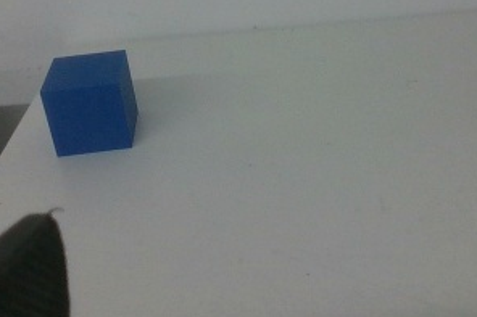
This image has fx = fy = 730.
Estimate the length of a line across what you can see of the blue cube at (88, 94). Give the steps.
Physical span ≈ 6.9 cm
Opposite edges: (83, 54), (95, 150)
Apparent span = √((95 − 83)² + (150 − 54)²) = 97 px
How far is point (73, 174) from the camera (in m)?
0.470
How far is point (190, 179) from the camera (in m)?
0.452
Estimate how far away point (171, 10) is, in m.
0.635
